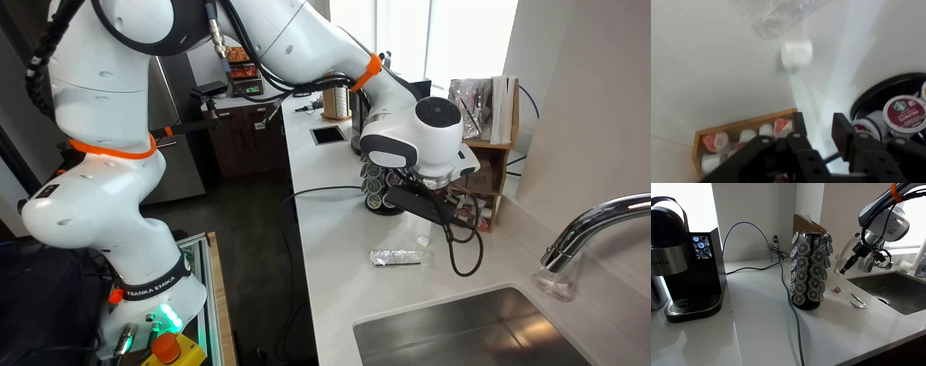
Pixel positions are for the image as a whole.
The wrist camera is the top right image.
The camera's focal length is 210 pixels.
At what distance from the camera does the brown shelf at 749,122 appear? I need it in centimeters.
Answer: 33.4
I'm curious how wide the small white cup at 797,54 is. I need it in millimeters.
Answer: 40
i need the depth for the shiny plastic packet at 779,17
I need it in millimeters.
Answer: 223
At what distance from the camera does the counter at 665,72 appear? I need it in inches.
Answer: 10.0
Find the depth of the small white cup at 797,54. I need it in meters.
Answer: 0.260
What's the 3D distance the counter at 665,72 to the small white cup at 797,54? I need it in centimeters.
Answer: 16.1
